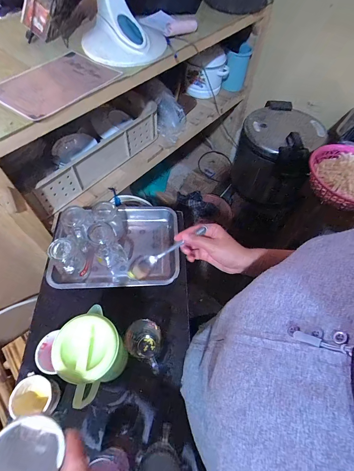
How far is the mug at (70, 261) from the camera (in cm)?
64.7
